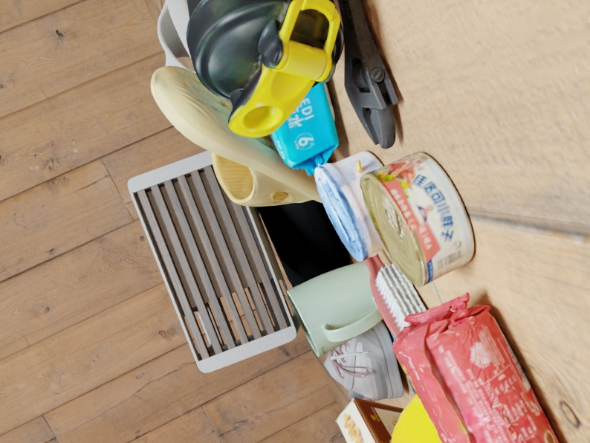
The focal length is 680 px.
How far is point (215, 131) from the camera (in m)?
0.637
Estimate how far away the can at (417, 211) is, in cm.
46.5
